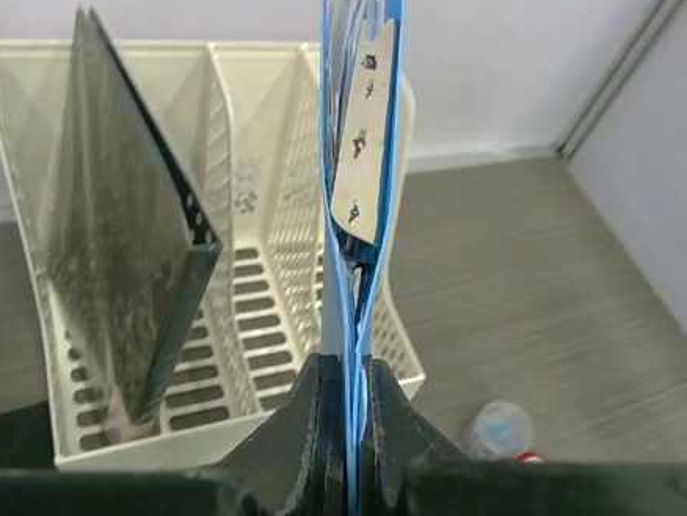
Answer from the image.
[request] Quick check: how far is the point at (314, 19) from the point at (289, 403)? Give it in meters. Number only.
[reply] 0.639
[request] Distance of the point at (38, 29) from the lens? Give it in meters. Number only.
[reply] 0.579
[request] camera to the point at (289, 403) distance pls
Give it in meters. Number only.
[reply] 0.107
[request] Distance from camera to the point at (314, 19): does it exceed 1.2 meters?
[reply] Nope.
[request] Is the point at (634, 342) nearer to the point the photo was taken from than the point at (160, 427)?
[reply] Nope.
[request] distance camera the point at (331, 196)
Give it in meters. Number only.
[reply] 0.151
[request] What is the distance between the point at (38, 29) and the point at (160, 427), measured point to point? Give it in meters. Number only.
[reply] 0.386
